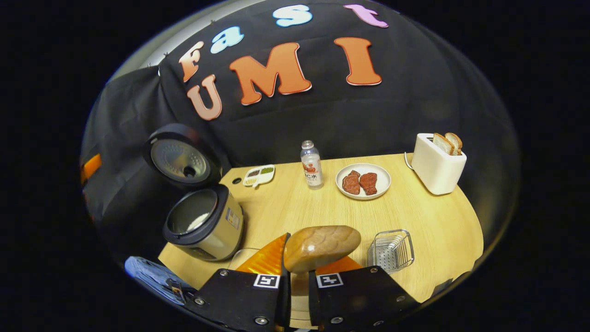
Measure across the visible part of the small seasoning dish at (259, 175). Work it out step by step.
True size ≈ 17.5 cm
Edge pixels: (242, 181), (275, 170)
Apparent size = sqrt((275 - 242)^2 + (181 - 170)^2) = 35 px
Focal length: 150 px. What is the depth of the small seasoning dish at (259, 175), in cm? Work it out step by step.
Depth = focal length * true size / apparent size = 150 * 17.5 / 35 = 75.0 cm
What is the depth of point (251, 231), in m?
0.412
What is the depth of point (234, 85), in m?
0.586
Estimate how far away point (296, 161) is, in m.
0.817
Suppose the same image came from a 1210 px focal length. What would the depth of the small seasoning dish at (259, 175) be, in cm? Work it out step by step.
Depth = focal length * true size / apparent size = 1210 * 17.5 / 35 = 605.0 cm
